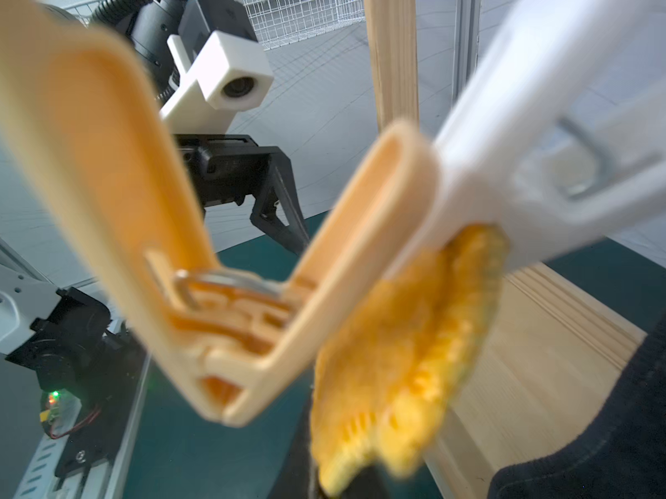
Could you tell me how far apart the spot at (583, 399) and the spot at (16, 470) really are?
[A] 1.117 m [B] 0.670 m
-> B
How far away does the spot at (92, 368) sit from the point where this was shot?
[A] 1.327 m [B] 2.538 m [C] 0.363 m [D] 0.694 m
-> C
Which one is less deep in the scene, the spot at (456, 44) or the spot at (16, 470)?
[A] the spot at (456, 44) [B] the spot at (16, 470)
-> B
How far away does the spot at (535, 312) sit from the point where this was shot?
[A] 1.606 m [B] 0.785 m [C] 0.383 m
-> C
